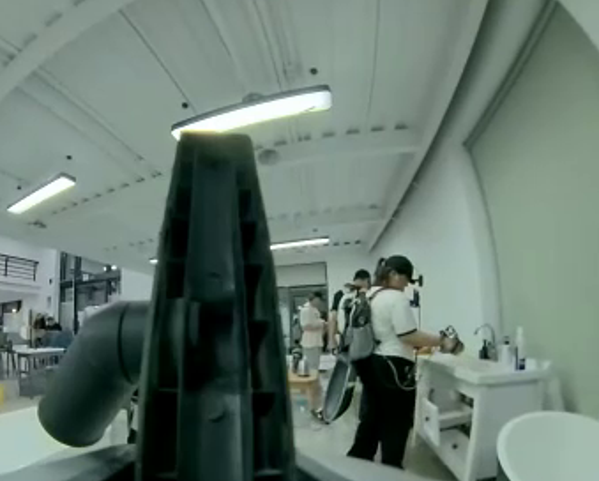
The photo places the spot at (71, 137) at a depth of 6.4 ft.
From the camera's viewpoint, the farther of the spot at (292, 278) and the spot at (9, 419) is the spot at (292, 278).
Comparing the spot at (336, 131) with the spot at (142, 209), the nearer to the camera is the spot at (336, 131).
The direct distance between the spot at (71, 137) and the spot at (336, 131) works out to 8.3 ft.
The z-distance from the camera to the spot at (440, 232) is 9.3 ft.
